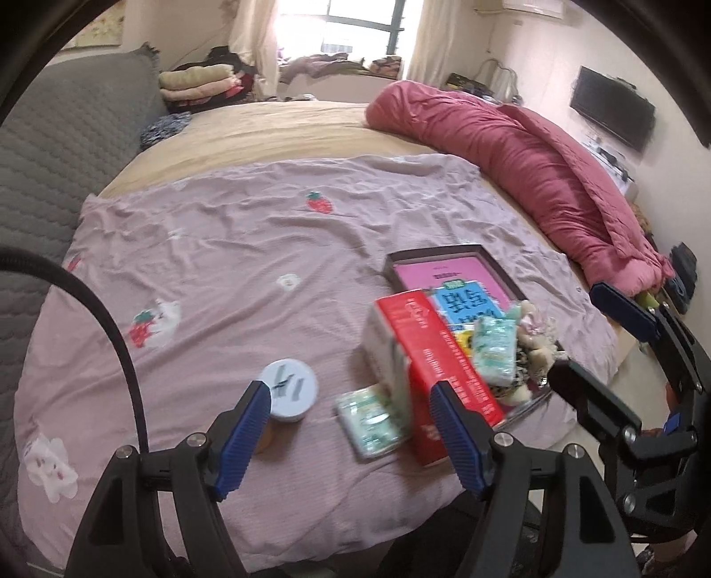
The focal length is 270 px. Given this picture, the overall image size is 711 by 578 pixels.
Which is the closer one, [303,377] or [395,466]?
[303,377]

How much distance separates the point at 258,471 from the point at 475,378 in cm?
24.3

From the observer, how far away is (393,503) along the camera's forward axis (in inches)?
9.45

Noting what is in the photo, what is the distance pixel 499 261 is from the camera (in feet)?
1.62

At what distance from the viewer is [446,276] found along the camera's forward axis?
18.01 inches

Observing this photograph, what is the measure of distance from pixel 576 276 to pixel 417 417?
2.159ft

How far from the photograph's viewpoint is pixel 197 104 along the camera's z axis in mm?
1153

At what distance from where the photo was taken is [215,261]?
1.365 ft

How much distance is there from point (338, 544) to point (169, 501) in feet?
0.63

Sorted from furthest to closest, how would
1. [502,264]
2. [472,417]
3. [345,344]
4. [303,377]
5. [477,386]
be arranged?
1. [502,264]
2. [345,344]
3. [477,386]
4. [303,377]
5. [472,417]

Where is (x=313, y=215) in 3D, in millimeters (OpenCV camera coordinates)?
(-76, -185, 508)

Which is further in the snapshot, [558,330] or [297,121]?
[297,121]

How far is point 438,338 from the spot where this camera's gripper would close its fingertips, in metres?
0.17

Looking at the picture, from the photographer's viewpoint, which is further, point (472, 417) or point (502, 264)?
point (502, 264)

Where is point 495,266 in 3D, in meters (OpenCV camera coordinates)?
(0.278, -0.085, 0.473)

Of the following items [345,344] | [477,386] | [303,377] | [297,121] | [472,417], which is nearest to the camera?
[472,417]

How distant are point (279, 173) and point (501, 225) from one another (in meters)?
0.56

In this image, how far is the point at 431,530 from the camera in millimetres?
245

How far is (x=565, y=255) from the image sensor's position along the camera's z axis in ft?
2.00

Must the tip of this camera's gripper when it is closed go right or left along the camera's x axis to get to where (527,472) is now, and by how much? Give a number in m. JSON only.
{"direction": "right", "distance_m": 0.050}

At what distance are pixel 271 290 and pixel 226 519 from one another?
0.31 metres

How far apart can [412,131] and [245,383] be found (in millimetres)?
1120

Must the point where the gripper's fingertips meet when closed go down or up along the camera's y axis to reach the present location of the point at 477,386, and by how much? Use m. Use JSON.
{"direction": "down", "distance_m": 0.040}

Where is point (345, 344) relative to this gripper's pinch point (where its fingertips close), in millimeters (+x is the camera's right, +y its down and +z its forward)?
(-8, 10, 224)

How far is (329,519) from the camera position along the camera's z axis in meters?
0.22

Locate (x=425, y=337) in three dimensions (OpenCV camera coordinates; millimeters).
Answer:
(74, 28, 270)

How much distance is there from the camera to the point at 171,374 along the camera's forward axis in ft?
0.92
